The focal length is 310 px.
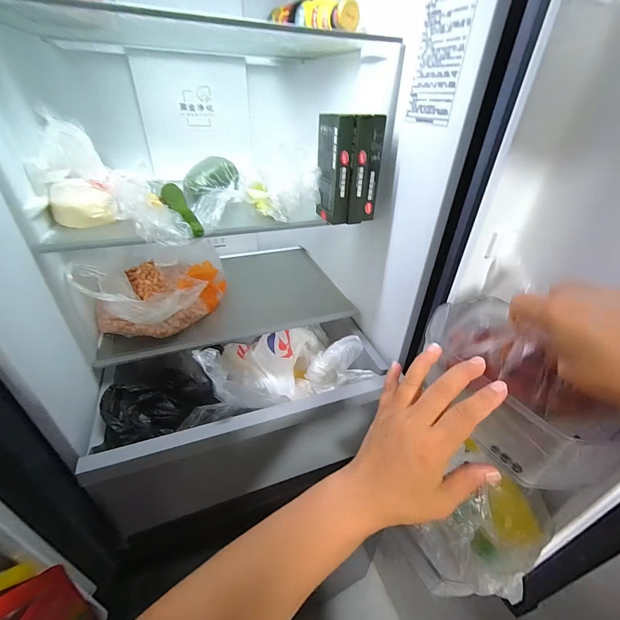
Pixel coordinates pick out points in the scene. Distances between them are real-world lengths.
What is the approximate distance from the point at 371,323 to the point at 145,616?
1.673 feet

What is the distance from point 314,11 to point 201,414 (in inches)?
26.23

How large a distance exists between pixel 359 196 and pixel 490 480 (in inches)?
15.38

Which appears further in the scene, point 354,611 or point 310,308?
point 354,611

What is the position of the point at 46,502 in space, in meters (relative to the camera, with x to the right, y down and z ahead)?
(-0.362, 0.264, 0.428)

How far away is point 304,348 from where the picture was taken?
0.671 meters

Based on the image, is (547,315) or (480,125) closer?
(547,315)

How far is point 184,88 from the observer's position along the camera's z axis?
25.78 inches

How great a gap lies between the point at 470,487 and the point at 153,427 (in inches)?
17.10

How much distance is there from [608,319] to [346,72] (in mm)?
733

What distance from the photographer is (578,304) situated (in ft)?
0.693

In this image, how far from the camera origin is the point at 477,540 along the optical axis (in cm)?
37.5

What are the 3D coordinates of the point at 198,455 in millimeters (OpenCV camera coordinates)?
(-171, 225, 481)

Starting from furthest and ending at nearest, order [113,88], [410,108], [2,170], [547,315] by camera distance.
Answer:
[113,88] > [410,108] > [2,170] > [547,315]

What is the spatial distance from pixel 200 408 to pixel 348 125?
18.23 inches

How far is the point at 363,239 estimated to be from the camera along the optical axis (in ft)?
1.978

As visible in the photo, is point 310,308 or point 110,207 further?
point 310,308

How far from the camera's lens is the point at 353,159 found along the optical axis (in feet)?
1.478

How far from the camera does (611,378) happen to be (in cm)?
18.7

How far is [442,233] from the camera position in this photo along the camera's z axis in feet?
1.459

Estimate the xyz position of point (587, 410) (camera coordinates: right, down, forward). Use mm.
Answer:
(233, 84, 262)

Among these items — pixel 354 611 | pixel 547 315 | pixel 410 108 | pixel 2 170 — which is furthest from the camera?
pixel 354 611

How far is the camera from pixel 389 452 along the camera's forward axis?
0.839 ft
